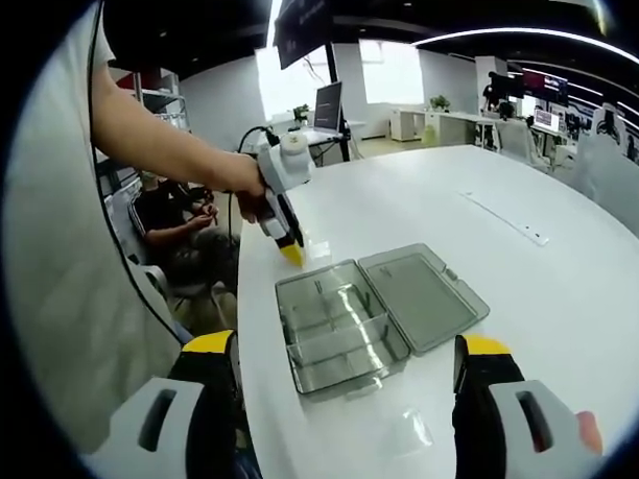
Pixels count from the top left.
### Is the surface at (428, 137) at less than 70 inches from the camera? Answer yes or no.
no

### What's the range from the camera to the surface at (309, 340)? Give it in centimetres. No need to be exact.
21 centimetres

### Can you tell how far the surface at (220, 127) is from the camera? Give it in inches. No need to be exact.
132 inches

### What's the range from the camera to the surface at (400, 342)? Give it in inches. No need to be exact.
8 inches

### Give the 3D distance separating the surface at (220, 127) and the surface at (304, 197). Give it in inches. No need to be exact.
148 inches

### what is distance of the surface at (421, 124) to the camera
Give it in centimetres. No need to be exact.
361 centimetres

